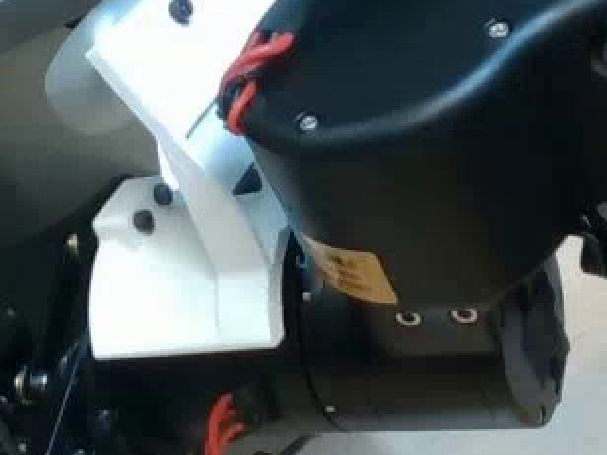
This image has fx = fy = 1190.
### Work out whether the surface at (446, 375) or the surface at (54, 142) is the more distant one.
The surface at (54, 142)

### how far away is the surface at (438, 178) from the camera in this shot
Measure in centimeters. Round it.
Roughly 21 centimetres

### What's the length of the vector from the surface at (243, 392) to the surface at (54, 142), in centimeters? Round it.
Roughly 24 centimetres

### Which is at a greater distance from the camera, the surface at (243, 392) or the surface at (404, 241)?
The surface at (243, 392)

